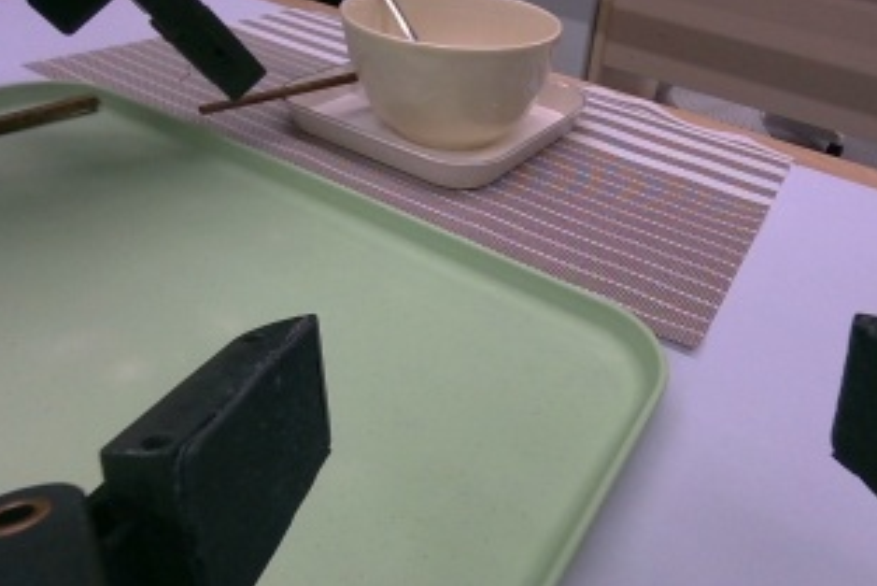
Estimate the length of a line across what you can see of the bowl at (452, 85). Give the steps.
True size ≈ 10.3 cm
Edges: (350, 52), (544, 82)
Size in the image = √((544 - 350)² + (82 - 52)²) = 196 px
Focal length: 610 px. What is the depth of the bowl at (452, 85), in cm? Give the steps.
Distance from the camera = focal length × true size / size in the image = 610 × 10.3 / 196 = 32.1 cm
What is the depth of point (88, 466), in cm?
16.9
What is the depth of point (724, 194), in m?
0.354
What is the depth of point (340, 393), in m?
0.201
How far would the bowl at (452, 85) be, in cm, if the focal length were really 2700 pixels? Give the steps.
Distance from the camera = focal length × true size / size in the image = 2700 × 10.3 / 196 = 141.9 cm
